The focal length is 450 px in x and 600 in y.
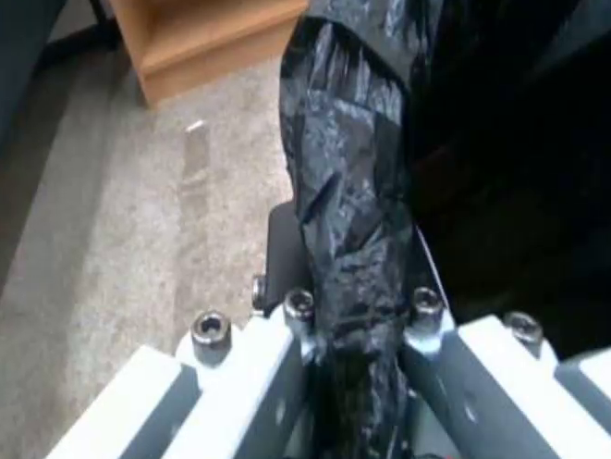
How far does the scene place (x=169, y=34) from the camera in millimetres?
991

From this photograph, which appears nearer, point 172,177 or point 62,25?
point 172,177

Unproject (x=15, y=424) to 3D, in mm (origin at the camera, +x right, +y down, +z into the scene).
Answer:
(-363, 182, 559)

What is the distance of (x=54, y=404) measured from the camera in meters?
0.564

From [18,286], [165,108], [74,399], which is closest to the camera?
[74,399]

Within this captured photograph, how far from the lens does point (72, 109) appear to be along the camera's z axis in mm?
1026

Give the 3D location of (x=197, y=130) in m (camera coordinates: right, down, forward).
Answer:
(-0.210, -0.145, 0.863)

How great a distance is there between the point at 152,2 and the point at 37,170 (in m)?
0.432

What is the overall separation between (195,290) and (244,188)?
16.3 cm

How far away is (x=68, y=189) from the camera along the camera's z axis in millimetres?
839

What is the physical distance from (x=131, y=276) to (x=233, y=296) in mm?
174

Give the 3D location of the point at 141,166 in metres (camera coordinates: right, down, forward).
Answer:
(-0.306, -0.089, 0.830)

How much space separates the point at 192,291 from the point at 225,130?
0.976ft

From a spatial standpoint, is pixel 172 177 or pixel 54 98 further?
pixel 54 98

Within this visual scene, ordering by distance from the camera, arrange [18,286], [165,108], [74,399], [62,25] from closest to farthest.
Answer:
[74,399], [18,286], [165,108], [62,25]

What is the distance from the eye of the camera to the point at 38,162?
3.009ft

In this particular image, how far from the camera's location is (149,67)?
3.043ft

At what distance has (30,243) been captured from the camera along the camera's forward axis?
764mm

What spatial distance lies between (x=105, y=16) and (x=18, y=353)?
81.9cm

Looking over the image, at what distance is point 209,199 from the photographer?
0.736 meters

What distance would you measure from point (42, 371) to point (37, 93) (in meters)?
0.735

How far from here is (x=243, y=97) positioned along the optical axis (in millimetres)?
897
